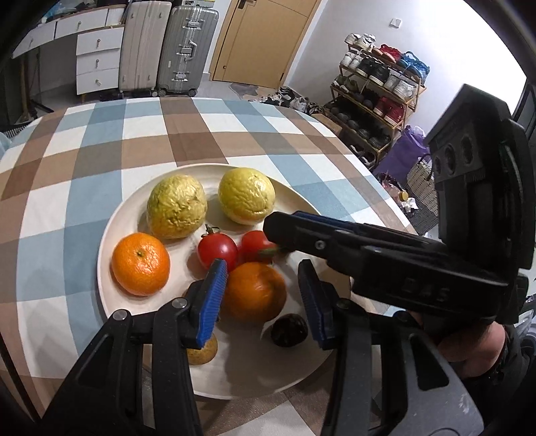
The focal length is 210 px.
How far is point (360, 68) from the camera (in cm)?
123.3
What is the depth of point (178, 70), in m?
1.224
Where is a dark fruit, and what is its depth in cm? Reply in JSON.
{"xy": [289, 329], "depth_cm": 12.2}
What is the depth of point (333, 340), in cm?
6.3
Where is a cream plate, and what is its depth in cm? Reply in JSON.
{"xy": [111, 235], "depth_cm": 11.9}
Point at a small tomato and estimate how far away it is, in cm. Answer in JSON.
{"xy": [217, 250], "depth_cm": 13.6}
